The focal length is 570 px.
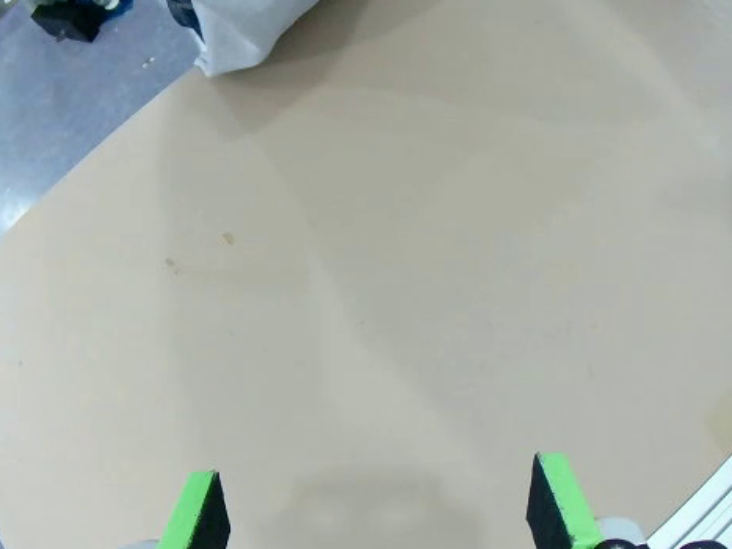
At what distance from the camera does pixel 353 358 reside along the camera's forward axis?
42.9 centimetres

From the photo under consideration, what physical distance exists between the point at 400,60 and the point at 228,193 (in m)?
0.197

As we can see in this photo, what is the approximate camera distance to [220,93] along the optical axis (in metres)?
0.515

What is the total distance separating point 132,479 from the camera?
0.430m

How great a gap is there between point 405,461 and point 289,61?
37.1 cm

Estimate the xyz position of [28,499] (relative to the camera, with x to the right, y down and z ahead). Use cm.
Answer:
(-31.6, 21.3, 44.0)

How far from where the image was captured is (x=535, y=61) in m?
0.470

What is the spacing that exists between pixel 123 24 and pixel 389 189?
69.63 inches

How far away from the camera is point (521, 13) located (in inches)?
19.15

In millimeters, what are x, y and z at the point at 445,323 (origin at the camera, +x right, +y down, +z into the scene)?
(61, 37, 424)

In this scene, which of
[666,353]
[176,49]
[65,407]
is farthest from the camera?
[176,49]

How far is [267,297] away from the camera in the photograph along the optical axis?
45.3cm

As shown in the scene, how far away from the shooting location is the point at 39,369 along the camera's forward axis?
18.58 inches

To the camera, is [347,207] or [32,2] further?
[32,2]

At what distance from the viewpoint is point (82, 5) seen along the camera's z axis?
1737 mm

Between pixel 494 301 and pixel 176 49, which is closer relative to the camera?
pixel 494 301

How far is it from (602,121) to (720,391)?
0.788 ft

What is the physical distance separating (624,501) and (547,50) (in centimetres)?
38.2

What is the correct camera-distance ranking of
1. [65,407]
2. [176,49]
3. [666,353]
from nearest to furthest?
[666,353]
[65,407]
[176,49]

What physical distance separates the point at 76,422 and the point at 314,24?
1.442ft

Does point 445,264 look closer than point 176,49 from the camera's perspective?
Yes

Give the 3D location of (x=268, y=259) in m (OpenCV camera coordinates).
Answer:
(-0.080, -0.012, 0.461)

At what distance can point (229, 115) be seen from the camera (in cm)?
50.6
